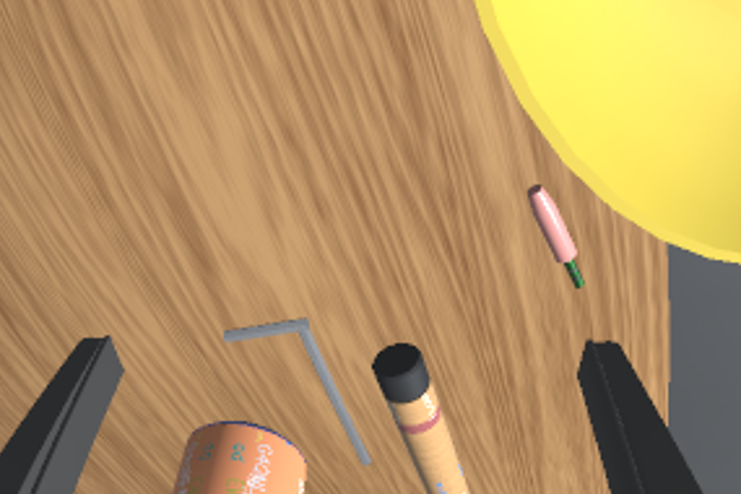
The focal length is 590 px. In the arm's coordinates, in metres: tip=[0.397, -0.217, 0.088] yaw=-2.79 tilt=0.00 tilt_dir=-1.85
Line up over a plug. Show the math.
Plug: pixel (555, 232)
Going straight down, the gripper lands at: (364, 144)
Gap right in the picture ≈ 0.055 m
Gap up in the picture ≈ -0.024 m
Picture right, in the arm's axes = (cos(yaw), sin(yaw)) = (cos(-2.79), sin(-2.79)) = (-0.939, -0.344)
Picture up, in the arm's axes = (-sin(yaw), cos(yaw)) = (0.344, -0.939)
Move = gap right * picture right + gap up * picture up = 0.055 * (-0.939, -0.344) + (-0.024) * (0.344, -0.939) = (-0.060, 0.004) m
Goal = tip + move = (0.397, -0.217) + (-0.060, 0.004) = (0.337, -0.213) m
Length of the move = sqrt((-0.060)^2 + 0.004^2) = 0.060 m
Lined up before the move (within 0.02 m)? 0.060 >= 0.02, so no
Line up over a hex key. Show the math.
Hex key: pixel (318, 365)
Going straight down, the gripper lands at: (364, 144)
Gap right in the picture ≈ -0.020 m
Gap up in the picture ≈ -0.082 m
Picture right, in the arm's axes = (cos(yaw), sin(yaw)) = (cos(-2.79), sin(-2.79)) = (-0.939, -0.344)
Picture up, in the arm's axes = (-sin(yaw), cos(yaw)) = (0.344, -0.939)
Move = gap right * picture right + gap up * picture up = -0.020 * (-0.939, -0.344) + (-0.082) * (0.344, -0.939) = (-0.009, 0.084) m
Goal = tip + move = (0.397, -0.217) + (-0.009, 0.084) = (0.388, -0.133) m
Length of the move = sqrt((-0.009)^2 + 0.084^2) = 0.084 m
Lined up before the move (within 0.02 m)? 0.084 >= 0.02, so no
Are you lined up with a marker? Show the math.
Marker: pixel (425, 430)
Going straight down, the gripper lands at: (364, 144)
Gap right in the picture ≈ 0.018 m
Gap up in the picture ≈ -0.102 m
Picture right, in the arm's axes = (cos(yaw), sin(yaw)) = (cos(-2.79), sin(-2.79)) = (-0.939, -0.344)
Picture up, in the arm's axes = (-sin(yaw), cos(yaw)) = (0.344, -0.939)
Move = gap right * picture right + gap up * picture up = 0.018 * (-0.939, -0.344) + (-0.102) * (0.344, -0.939) = (-0.052, 0.090) m
Goal = tip + move = (0.397, -0.217) + (-0.052, 0.090) = (0.345, -0.127) m
Length of the move = sqrt((-0.052)^2 + 0.090^2) = 0.104 m
Lined up (within 0.02 m)? 0.104 >= 0.02, so no
